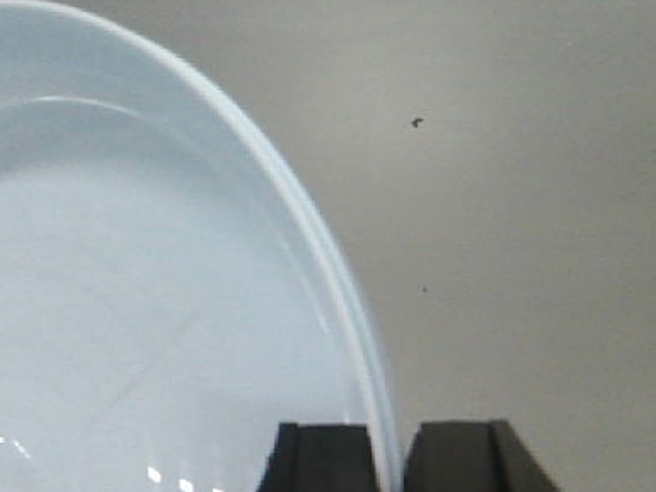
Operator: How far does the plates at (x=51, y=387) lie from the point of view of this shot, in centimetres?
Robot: about 16.2 centimetres
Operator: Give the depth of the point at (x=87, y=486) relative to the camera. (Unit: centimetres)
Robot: about 15.8 centimetres
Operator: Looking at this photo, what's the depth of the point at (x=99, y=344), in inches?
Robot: about 6.3 inches
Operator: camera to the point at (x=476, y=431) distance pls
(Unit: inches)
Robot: about 4.2 inches
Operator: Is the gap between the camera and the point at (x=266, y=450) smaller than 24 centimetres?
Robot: yes
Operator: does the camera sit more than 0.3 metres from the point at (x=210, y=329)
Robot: no
